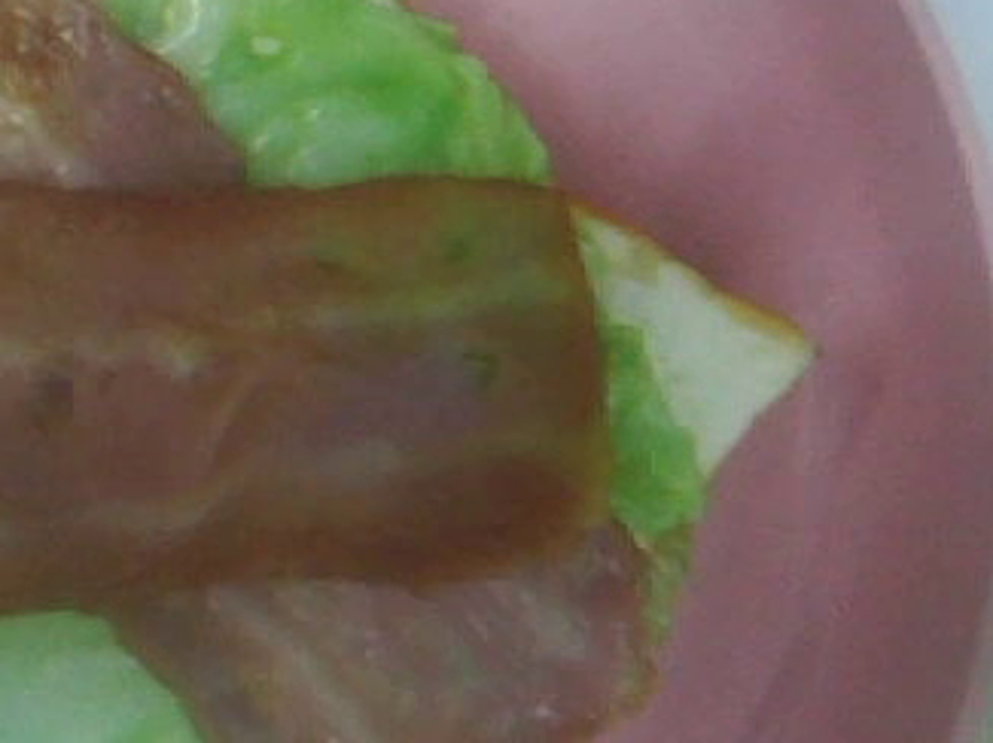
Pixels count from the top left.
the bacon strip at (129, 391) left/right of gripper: Left.
